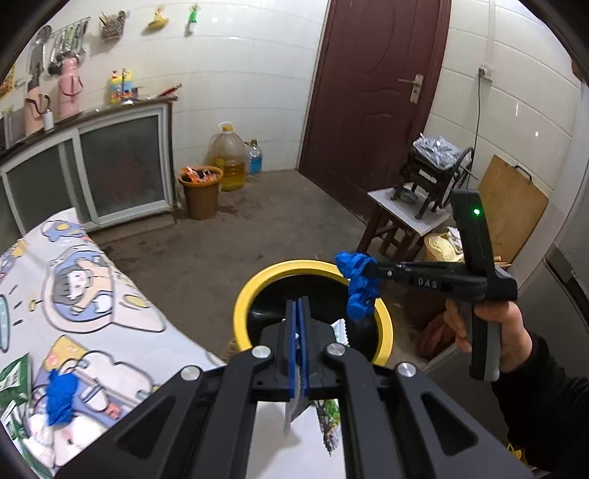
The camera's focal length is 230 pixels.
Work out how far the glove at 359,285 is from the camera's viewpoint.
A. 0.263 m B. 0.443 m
A
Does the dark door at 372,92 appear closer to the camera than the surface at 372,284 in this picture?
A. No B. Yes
A
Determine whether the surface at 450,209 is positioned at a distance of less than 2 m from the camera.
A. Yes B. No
A
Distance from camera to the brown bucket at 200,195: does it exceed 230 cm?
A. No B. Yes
A
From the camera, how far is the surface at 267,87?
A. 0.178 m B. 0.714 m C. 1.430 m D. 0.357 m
C
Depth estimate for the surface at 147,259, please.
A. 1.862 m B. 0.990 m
B
